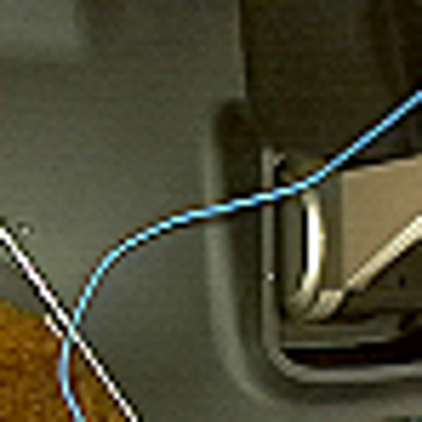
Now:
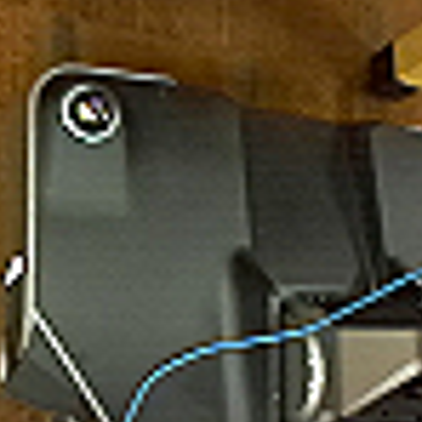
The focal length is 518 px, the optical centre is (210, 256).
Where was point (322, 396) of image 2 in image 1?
[322, 267]
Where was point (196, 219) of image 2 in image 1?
[172, 62]
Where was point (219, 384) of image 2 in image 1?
[198, 264]
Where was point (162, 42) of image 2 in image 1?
out of view
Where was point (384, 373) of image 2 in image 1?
[403, 227]
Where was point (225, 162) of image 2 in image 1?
out of view
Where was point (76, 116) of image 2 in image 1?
out of view
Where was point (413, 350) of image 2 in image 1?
out of view
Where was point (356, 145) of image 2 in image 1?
out of view
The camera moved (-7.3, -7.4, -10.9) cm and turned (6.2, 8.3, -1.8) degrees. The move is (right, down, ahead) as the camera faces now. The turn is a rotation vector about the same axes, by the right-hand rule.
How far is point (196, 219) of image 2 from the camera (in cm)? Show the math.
Same point in image 1: (172, 62)
Lens distortion: small
Without the rotation = (172, 62) rotated by (-6.2, -8.3, 1.8) degrees = (103, 118)
Parallax in y = 118 - 219 = -101 px
Pixels from centre = 118 - 256 = -138 px
Depth = (focal length * move down - pixels from centre * move ahead) / parallax = (518 * (-7.4) - (-138) * (-10.9)) / (-101) = (-3833.2 - 1504.2) / (-101) = -5337.4 / (-101) = 52.8 cm
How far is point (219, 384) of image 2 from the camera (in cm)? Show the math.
Same point in image 1: (198, 264)
Lens distortion: small
Without the rotation = (198, 264) rotated by (-6.2, -8.3, 1.8) degrees = (121, 319)
Parallax in x = 121 - 219 = -98 px
Pixels from centre = 121 - 210 = -89 px
Depth = (focal length * move right - pixels from centre * move ahead) / parallax = (518 * (-7.3) - (-89) * (-10.9)) / (-98) = (-3781.4 - 970.1) / (-98) = -4751.5 / (-98) = 48.5 cm
